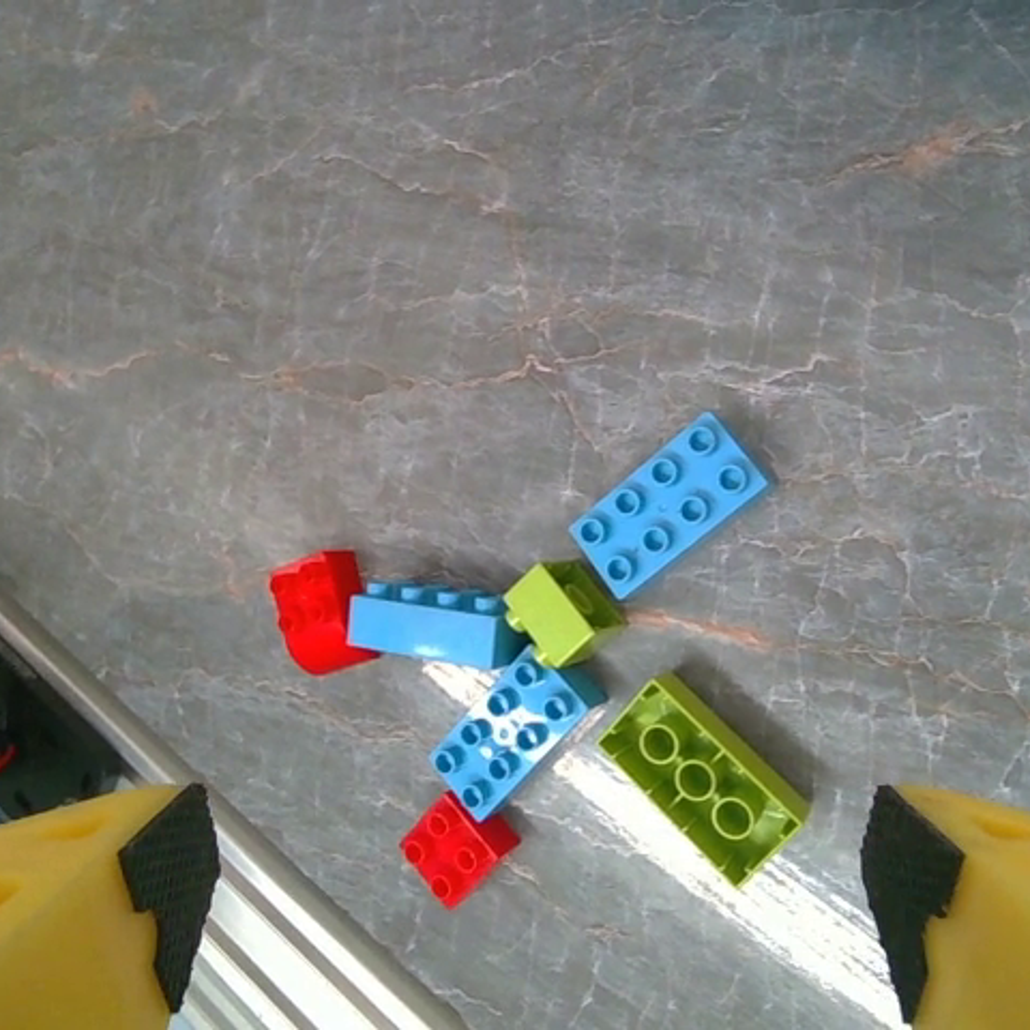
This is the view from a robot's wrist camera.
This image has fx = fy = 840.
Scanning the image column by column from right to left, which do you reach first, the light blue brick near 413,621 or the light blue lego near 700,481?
the light blue lego
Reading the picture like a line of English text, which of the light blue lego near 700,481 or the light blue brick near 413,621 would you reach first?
the light blue brick
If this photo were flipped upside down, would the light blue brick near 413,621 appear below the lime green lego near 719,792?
yes
